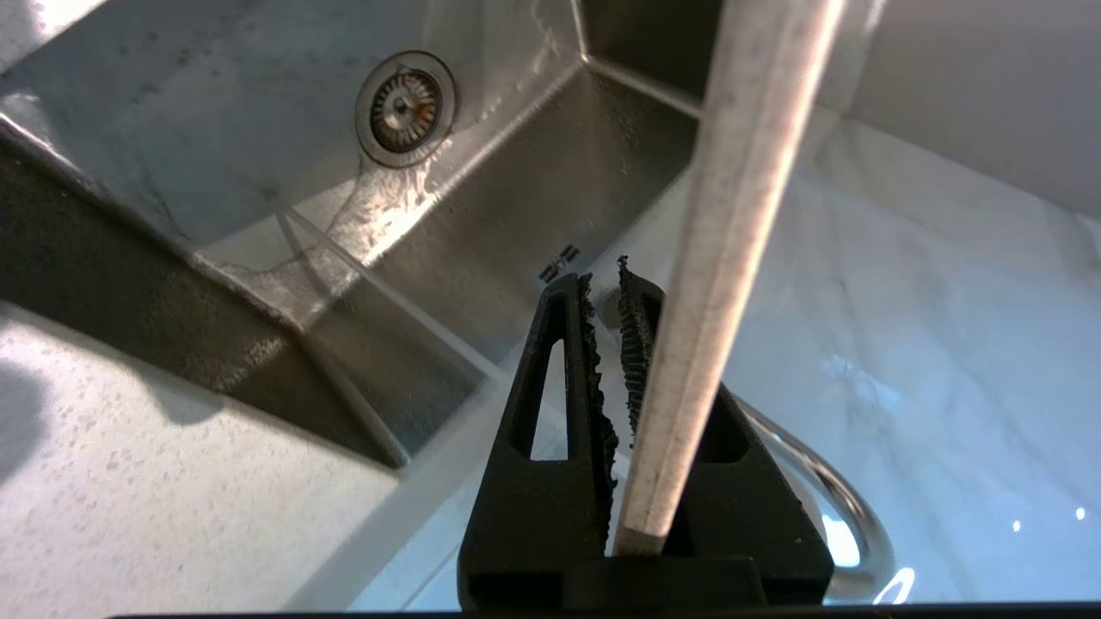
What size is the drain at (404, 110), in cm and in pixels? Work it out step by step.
True span ≈ 11.4 cm
Edges: (386, 165), (423, 53)
Span in pixels = √((423 - 386)² + (165 - 53)²) = 118 px
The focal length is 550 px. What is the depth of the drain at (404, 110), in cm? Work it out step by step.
Depth = focal length · true span / span in pixels = 550 · 11.4 / 118 = 53.1 cm
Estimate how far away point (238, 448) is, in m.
0.324
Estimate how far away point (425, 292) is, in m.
0.582
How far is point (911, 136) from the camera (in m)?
0.664
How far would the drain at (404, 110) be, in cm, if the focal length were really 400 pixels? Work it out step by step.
Depth = focal length · true span / span in pixels = 400 · 11.4 / 118 = 38.6 cm
